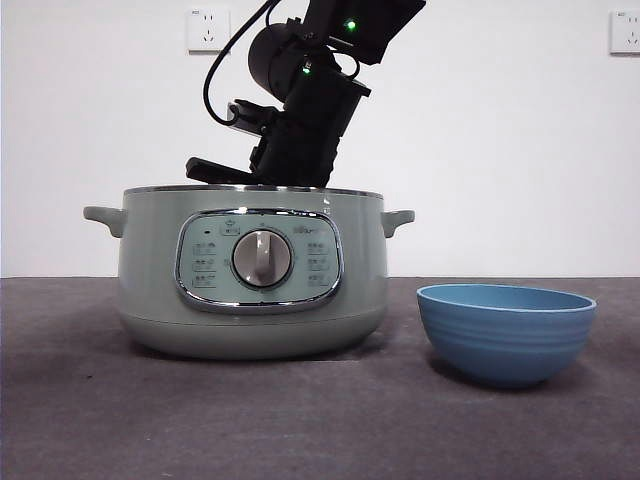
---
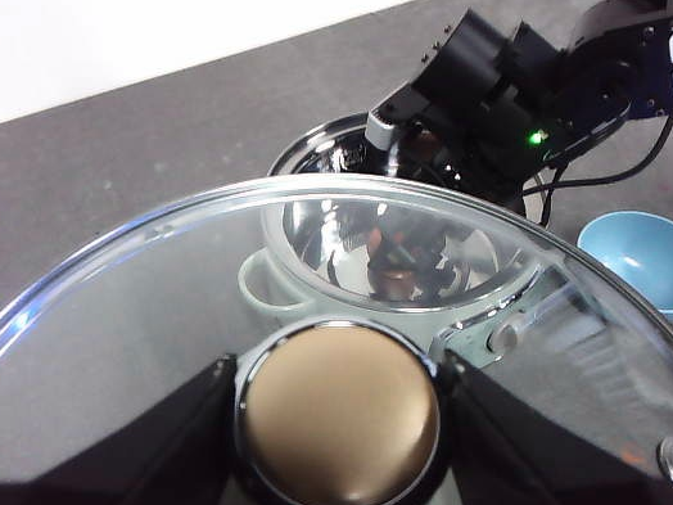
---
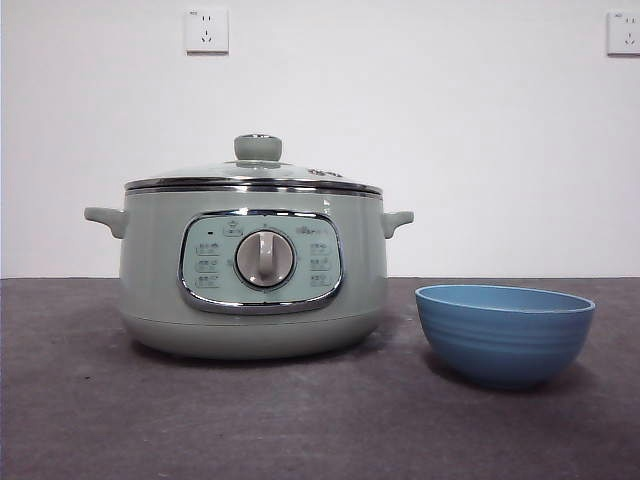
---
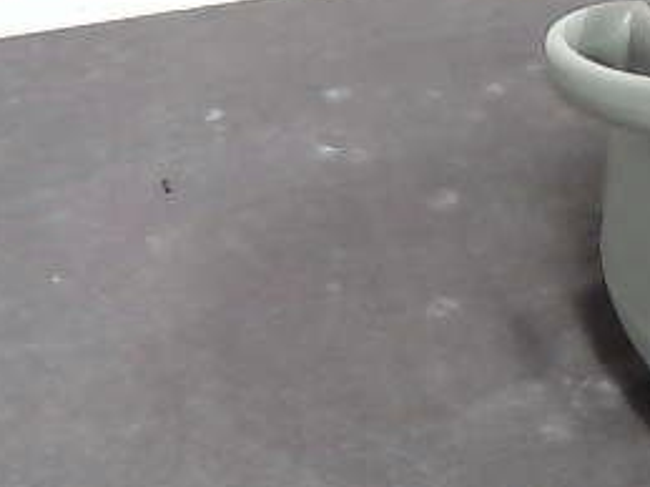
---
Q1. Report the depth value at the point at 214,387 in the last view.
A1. I'd say 14.7 inches.

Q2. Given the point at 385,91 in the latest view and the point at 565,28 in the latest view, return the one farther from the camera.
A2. The point at 385,91 in the latest view, by depth.

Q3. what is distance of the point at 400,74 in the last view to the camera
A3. Estimated at 24.4 inches.

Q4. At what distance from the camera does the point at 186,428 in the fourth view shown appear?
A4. The point at 186,428 in the fourth view shown sits about 14.0 inches away.

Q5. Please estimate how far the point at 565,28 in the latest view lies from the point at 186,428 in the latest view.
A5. Straight line: 6.6 inches.

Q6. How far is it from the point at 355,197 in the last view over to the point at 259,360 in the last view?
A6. The distance is about 5.0 inches.

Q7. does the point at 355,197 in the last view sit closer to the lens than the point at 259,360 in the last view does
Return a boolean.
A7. False

